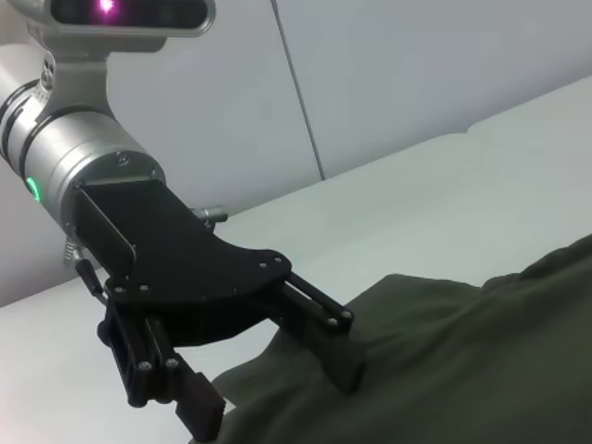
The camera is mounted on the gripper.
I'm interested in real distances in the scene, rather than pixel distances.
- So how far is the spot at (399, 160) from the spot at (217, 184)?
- 195 mm
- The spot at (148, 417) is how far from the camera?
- 557 mm
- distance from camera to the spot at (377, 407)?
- 469 mm
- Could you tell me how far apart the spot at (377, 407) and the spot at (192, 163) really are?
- 465 mm
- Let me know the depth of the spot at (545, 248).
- 605 mm
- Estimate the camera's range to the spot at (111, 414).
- 576 mm
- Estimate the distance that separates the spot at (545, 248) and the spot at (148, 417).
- 304 mm
